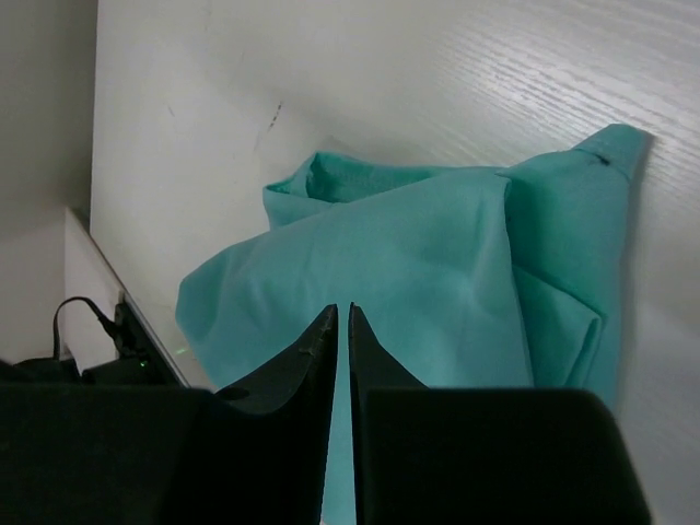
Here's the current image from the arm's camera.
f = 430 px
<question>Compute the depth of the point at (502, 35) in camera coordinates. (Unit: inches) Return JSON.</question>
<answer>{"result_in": 6.9}</answer>
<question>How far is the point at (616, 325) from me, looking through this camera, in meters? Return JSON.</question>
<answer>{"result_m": 0.157}</answer>
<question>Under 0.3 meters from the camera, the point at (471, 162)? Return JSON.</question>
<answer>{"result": true}</answer>
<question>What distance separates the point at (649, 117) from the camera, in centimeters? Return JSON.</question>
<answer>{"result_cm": 14.6}</answer>
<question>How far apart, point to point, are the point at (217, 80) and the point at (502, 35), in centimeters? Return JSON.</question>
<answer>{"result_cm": 22.2}</answer>
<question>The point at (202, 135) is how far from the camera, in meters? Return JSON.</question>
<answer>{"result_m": 0.343}</answer>
